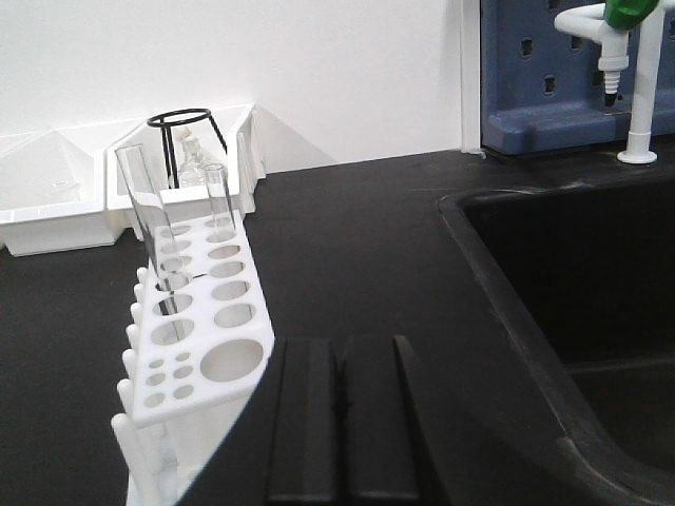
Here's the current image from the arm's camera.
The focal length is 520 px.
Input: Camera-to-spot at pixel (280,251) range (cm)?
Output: 57.3
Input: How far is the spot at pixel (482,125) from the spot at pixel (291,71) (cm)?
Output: 29.6
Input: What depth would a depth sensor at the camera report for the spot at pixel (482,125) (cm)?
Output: 78.6
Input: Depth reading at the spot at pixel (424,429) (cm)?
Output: 7.9
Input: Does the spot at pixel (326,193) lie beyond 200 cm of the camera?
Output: no
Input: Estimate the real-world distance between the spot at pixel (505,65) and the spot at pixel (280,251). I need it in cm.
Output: 43.3
